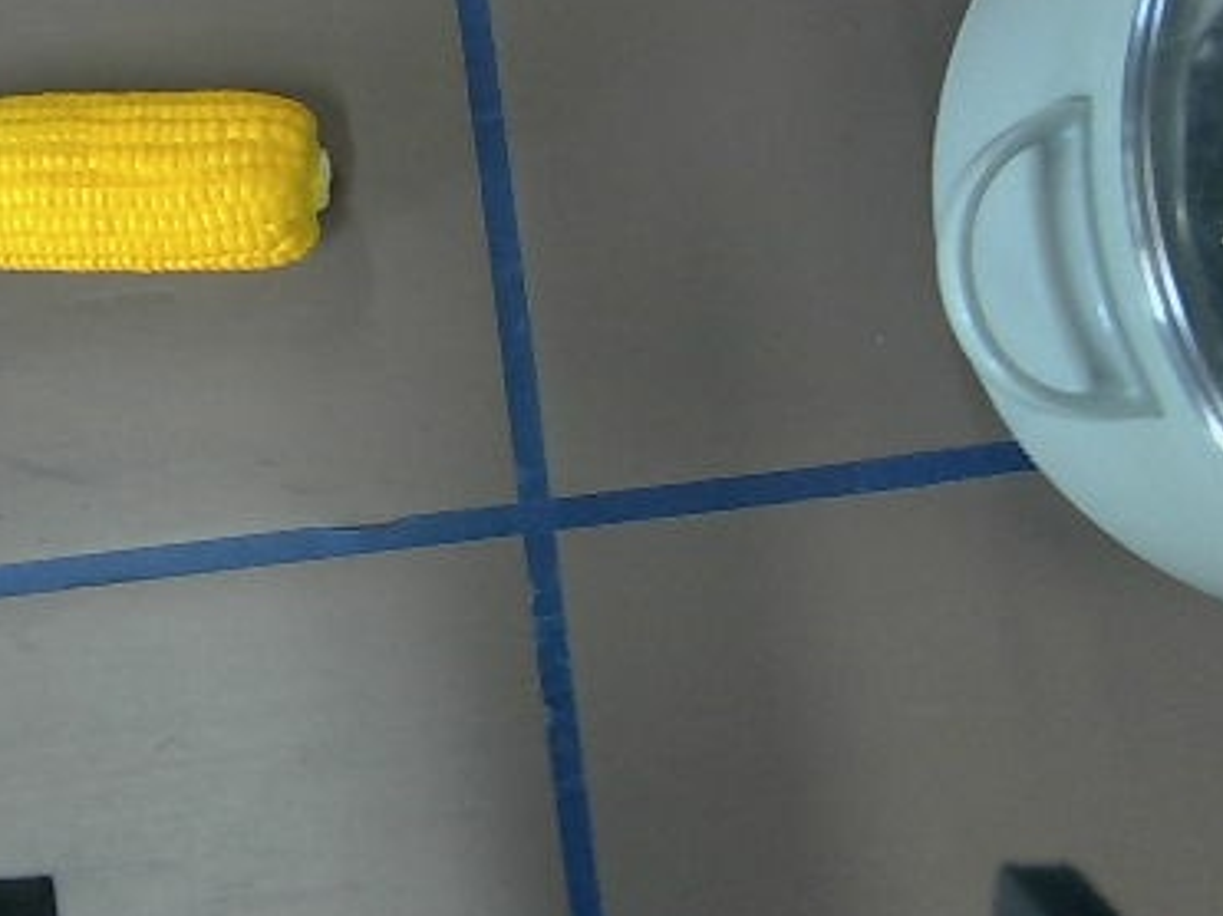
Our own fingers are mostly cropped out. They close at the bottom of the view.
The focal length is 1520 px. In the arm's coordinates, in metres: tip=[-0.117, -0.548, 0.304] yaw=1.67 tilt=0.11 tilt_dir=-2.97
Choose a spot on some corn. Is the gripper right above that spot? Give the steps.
Corn: pixel (199, 179)
Where the gripper would land: (446, 553)
Offset right in the image ≈ -0.068 m
Offset up in the image ≈ 0.107 m
Image right, in the arm's axes = (cos(yaw), sin(yaw)) = (cos(1.67), sin(1.67)) = (-0.099, 0.995)
Image up, in the arm's axes = (-sin(yaw), cos(yaw)) = (-0.995, -0.099)
Move = offset right · image right + offset up · image up = -0.068 · (-0.099, 0.995) + 0.107 · (-0.995, -0.099) = (-0.100, -0.078) m
New position = tip + move = (-0.117, -0.548) + (-0.100, -0.078) = (-0.217, -0.626) m
Distance to move = √((-0.100)² + (-0.078)²) = 0.127 m
Lined up (within 0.02 m)? 0.127 ≥ 0.02, so no
